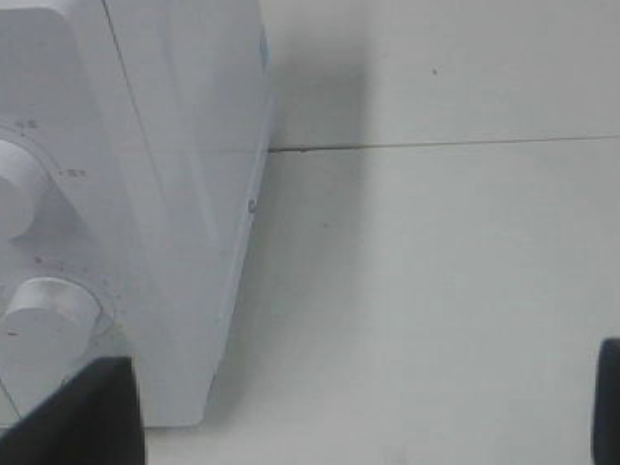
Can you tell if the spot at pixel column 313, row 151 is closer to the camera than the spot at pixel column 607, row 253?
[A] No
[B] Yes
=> A
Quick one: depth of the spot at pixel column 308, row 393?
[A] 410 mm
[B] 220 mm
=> A
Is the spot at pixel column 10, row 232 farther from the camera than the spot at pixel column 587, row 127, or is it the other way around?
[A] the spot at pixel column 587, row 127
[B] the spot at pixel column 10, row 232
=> A
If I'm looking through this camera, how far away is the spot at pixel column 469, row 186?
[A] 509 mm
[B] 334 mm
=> A
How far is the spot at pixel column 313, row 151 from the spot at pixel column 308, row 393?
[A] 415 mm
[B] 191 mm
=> B
